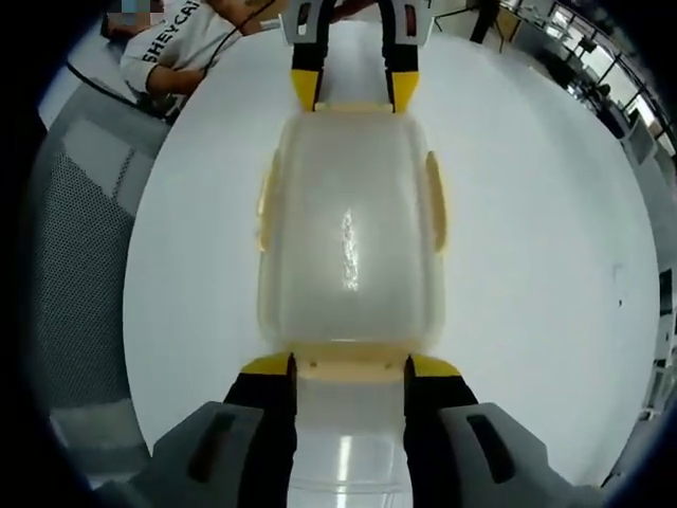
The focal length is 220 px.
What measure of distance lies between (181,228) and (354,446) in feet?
0.665

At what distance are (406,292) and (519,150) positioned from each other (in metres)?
0.191

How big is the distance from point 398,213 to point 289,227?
6.8 cm

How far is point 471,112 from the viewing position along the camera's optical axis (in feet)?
0.540

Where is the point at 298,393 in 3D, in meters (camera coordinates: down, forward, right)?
(0.082, 0.116, -0.029)

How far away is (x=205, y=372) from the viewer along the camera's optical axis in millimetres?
119

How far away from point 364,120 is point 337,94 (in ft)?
0.172

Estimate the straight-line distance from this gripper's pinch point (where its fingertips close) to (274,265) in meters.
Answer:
0.075

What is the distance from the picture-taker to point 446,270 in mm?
131

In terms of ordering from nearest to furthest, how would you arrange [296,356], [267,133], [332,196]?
[296,356] → [332,196] → [267,133]

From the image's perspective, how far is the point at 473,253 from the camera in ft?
0.438

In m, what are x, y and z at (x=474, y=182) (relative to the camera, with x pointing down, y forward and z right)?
(-0.058, 0.145, 0.098)

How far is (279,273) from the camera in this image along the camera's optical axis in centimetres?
12.9

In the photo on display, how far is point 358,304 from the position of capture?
0.123 m

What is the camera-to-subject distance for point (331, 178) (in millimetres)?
140

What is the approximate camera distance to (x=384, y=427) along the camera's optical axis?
11.0 cm

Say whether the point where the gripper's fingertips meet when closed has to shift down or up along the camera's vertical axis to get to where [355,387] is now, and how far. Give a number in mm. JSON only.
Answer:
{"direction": "down", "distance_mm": 21}

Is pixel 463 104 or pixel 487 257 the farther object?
pixel 463 104

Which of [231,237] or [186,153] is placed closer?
[231,237]

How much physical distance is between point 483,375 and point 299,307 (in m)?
0.130

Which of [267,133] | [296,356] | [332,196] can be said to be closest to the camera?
[296,356]

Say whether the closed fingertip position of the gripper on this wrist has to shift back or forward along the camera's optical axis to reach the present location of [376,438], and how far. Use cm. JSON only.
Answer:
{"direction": "back", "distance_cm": 2.0}

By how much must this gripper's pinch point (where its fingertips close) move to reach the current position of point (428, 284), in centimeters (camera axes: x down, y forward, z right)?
(-4.0, 0.0, 3.8)

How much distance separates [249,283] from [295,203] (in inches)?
2.30

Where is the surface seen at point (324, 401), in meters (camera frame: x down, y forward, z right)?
(0.086, 0.115, -0.014)

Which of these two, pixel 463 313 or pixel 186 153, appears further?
pixel 186 153

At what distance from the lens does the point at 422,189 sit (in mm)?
139
